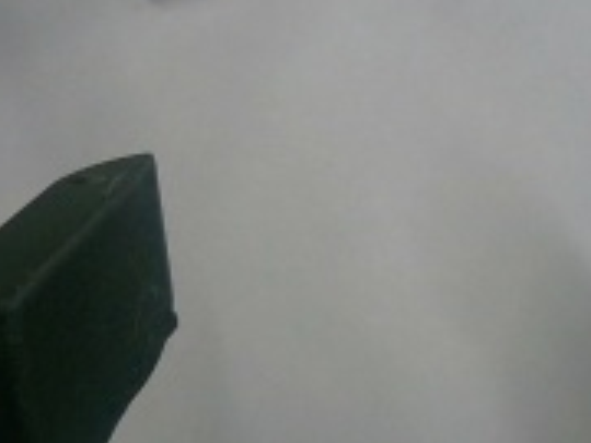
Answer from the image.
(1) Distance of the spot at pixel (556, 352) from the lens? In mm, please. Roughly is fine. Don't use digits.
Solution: one hundred forty-two millimetres
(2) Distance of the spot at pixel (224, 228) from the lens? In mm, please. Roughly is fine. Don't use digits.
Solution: one hundred eighty-three millimetres
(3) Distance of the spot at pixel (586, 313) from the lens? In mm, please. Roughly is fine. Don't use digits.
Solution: one hundred forty-three millimetres
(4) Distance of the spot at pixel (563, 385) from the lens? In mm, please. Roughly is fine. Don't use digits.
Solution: one hundred thirty-nine millimetres
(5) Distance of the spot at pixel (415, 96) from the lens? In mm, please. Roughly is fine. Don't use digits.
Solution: one hundred eighty millimetres
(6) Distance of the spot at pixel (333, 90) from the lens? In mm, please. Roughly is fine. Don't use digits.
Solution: one hundred eighty-nine millimetres
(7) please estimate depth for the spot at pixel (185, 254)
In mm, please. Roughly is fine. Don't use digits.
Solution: one hundred eighty-three millimetres
